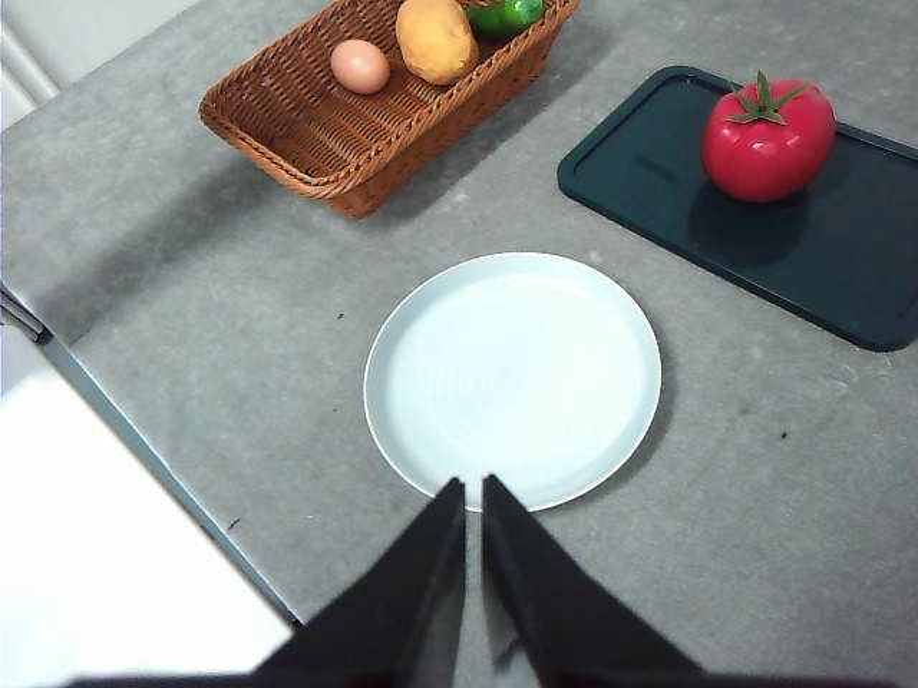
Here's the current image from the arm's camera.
For the tomato at [768, 136], the width is 77 millimetres.
The direct distance between the tray at [805, 231] and the tomato at [768, 136] works out to 73 millimetres.
